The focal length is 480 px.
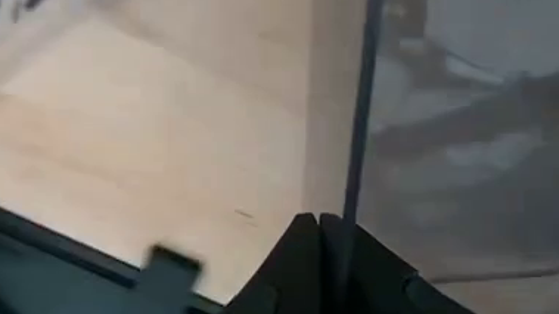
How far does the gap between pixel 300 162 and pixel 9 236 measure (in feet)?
0.457

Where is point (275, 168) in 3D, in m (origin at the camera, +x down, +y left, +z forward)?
(0.005, 0.002, 0.194)

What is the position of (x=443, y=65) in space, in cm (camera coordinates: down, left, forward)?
(-3.3, -5.9, 17.0)

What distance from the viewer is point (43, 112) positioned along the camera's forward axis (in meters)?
0.192

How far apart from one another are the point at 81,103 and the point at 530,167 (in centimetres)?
17.9

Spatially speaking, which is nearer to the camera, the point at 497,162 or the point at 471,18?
the point at 471,18

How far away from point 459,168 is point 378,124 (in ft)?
0.127

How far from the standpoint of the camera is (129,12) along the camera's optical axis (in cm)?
17.0

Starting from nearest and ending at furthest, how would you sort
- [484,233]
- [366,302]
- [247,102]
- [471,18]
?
[366,302] → [471,18] → [247,102] → [484,233]

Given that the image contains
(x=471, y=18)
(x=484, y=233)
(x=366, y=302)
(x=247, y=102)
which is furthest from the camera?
(x=484, y=233)

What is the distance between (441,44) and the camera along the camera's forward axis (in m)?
0.166

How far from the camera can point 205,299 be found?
227 mm

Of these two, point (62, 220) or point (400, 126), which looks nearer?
point (400, 126)

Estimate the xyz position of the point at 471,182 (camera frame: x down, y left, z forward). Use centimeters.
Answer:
(1.0, -7.8, 19.2)

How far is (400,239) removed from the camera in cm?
20.8

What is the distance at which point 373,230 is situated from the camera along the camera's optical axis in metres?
0.207

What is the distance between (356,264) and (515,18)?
0.123 m

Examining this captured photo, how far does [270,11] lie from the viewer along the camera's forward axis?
6.52 inches

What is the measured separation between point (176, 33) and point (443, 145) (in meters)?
0.110

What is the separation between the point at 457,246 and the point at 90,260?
0.547 feet

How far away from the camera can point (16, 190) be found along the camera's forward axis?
0.691ft

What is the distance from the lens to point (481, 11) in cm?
15.9

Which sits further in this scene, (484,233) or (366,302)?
(484,233)
